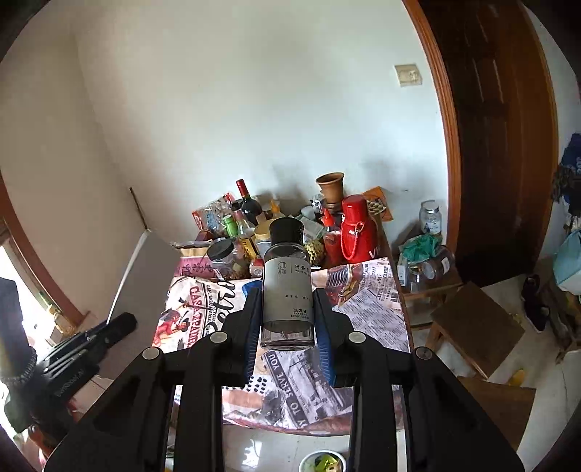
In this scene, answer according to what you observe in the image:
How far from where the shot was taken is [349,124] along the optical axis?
2.313 ft

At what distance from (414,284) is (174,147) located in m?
1.18

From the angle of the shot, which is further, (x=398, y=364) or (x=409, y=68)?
(x=409, y=68)

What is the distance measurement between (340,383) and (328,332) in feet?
0.07

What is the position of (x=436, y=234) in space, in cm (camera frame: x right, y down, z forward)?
(61.9, -2.3, 75.8)

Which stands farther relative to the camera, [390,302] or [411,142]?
[411,142]

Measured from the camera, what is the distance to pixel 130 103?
0.75 meters

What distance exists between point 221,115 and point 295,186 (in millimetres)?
418

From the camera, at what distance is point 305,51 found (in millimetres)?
570

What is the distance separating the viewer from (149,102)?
74.4 cm

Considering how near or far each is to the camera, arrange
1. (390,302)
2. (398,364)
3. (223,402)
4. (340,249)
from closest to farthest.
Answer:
(398,364) → (223,402) → (390,302) → (340,249)

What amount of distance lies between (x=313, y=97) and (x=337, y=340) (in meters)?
0.81

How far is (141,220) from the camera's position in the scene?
111.8 cm

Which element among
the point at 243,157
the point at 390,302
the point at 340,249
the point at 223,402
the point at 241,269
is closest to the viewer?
the point at 223,402

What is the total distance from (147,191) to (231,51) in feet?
2.68

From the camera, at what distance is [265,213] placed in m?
0.82

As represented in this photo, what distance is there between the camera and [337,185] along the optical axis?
2.000 ft

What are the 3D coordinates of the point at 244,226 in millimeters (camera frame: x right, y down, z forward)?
(-138, -48, 778)

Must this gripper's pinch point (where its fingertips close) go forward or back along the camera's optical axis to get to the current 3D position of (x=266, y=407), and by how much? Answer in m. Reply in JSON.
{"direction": "forward", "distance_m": 0.228}

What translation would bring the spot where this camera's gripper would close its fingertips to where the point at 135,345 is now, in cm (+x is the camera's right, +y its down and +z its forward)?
(-16.2, 7.8, 5.5)

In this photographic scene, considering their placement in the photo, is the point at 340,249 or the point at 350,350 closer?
the point at 350,350

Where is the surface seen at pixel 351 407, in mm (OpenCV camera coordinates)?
(122, 301, 308)

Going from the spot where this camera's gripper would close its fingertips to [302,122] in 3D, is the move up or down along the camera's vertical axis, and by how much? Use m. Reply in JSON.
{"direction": "up", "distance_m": 0.464}

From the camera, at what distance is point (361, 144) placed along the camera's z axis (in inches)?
29.04

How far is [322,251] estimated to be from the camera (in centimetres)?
67.6

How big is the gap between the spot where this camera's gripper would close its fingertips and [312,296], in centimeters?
2.2

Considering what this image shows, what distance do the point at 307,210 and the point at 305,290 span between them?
750mm
